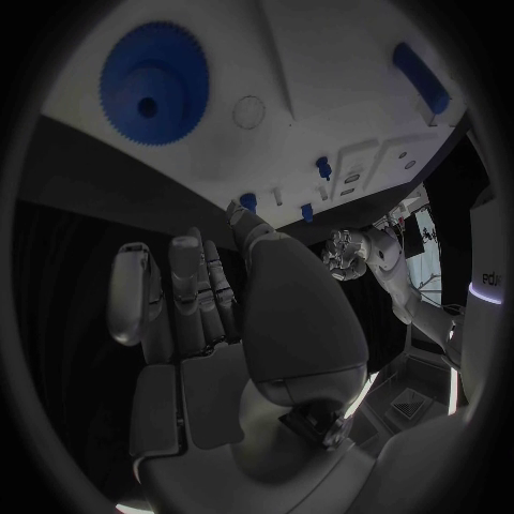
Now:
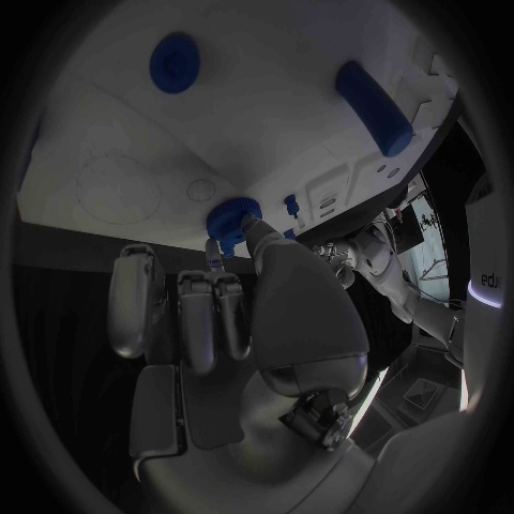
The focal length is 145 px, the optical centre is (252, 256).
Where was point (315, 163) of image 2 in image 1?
[353, 126]
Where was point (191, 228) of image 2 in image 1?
[219, 170]
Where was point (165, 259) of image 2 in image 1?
[178, 210]
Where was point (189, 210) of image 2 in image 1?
[226, 139]
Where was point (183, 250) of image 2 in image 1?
[202, 200]
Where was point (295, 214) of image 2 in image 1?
[327, 177]
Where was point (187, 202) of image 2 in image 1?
[229, 127]
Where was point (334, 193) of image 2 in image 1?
[361, 167]
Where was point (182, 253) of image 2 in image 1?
[199, 205]
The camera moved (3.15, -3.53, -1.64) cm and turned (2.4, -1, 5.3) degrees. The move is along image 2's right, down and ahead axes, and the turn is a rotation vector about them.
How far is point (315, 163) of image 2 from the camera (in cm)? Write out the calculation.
In image 1: (353, 126)
Lens distortion: too large to triangulate
Depth ≈ 11.8 cm
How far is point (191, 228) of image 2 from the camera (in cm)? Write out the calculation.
In image 1: (219, 170)
Lens distortion: too large to triangulate
Depth ≈ 14.8 cm
